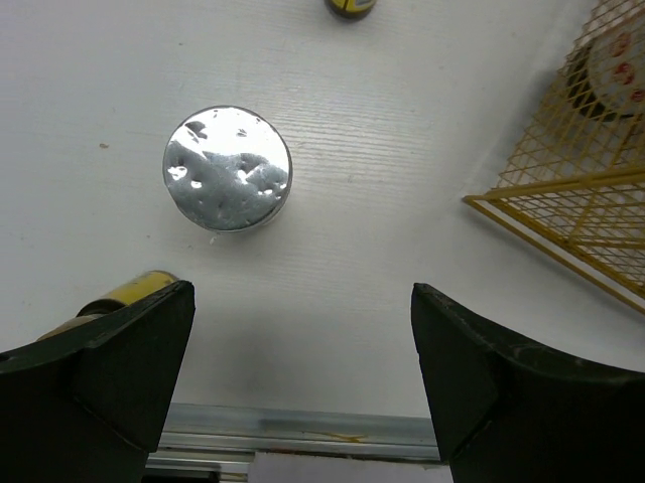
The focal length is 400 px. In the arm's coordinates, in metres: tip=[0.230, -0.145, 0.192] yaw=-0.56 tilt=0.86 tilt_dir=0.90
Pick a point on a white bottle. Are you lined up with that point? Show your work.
White bottle: pixel (229, 167)
Spot straight below the gripper: (282, 259)
Error right in the image ≈ -0.029 m
Error up in the image ≈ 0.050 m
Image right, in the arm's axes = (cos(yaw), sin(yaw)) = (cos(-0.56), sin(-0.56)) = (0.847, -0.531)
Image up, in the arm's axes = (-sin(yaw), cos(yaw)) = (0.531, 0.847)
Move = error right × image right + error up × image up = -0.029 × (0.847, -0.531) + 0.050 × (0.531, 0.847) = (0.002, 0.058) m
New position = tip + move = (0.230, -0.145) + (0.002, 0.058) = (0.232, -0.087) m
Distance to move = √(0.002² + 0.058²) = 0.058 m
Lined up (within 0.02 m)? 0.058 ≥ 0.02, so no
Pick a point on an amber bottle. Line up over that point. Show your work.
Amber bottle: pixel (132, 290)
Spot straight below the gripper: (282, 259)
Error right in the image ≈ -0.096 m
Error up in the image ≈ -0.014 m
Image right, in the arm's axes = (cos(yaw), sin(yaw)) = (cos(-0.56), sin(-0.56)) = (0.847, -0.531)
Image up, in the arm's axes = (-sin(yaw), cos(yaw)) = (0.531, 0.847)
Move = error right × image right + error up × image up = -0.096 × (0.847, -0.531) + (-0.014) × (0.531, 0.847) = (-0.089, 0.039) m
New position = tip + move = (0.230, -0.145) + (-0.089, 0.039) = (0.141, -0.106) m
Distance to move = √((-0.089)² + 0.039²) = 0.097 m
Lined up before moving (within 0.02 m)? 0.097 ≥ 0.02, so no
